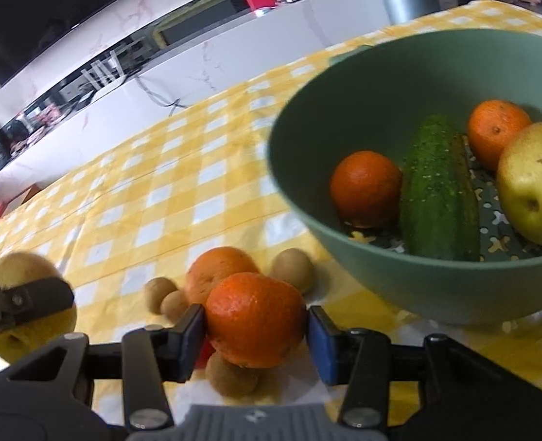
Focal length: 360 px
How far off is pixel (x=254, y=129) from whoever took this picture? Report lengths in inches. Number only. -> 14.6
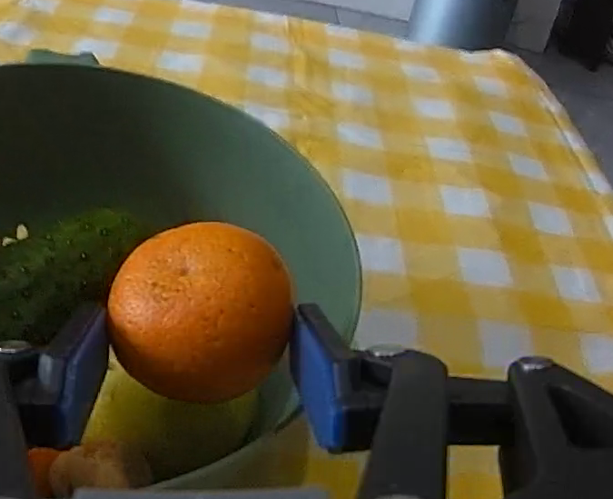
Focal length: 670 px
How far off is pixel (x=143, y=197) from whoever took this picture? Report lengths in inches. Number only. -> 11.2
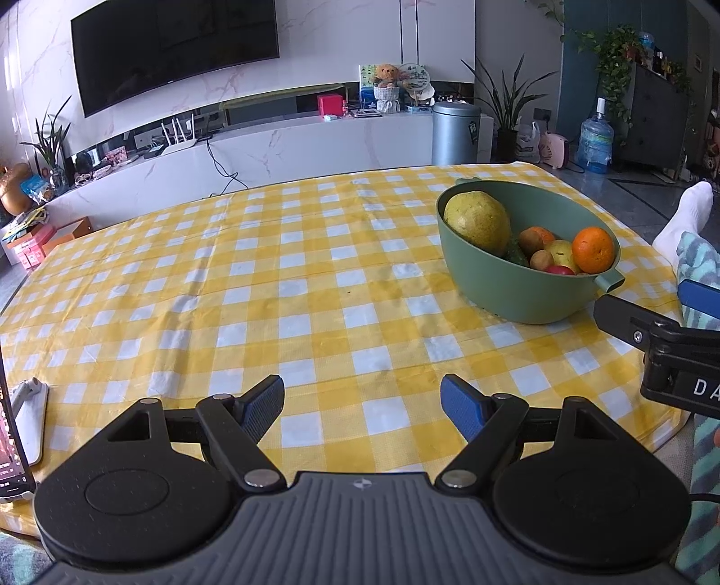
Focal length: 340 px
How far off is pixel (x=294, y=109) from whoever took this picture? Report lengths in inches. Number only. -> 65.9
